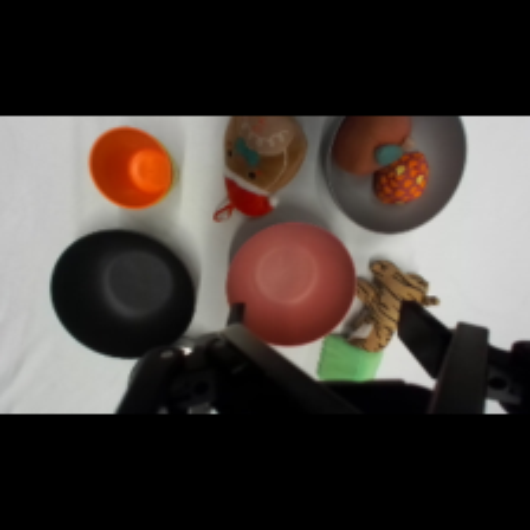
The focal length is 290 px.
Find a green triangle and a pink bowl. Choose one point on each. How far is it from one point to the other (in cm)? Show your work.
Green triangle: at (348, 358), depth ≈ 44.3 cm
Pink bowl: at (292, 282), depth ≈ 44.0 cm
Offset in the image plane ≈ 14.7 cm
Depth offset = 44.3 − 44.0 = 0.3 cm
Total distance = √(offset in the image plane² + depth offset²) = √(14.7² + 0.3²) = 14.7 cm
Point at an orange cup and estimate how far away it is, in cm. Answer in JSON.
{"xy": [133, 166], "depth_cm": 36.3}
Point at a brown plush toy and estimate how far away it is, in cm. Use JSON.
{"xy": [263, 159], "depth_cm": 34.3}
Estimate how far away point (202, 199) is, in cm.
39.9
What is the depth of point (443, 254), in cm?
45.6
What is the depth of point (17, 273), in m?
0.401
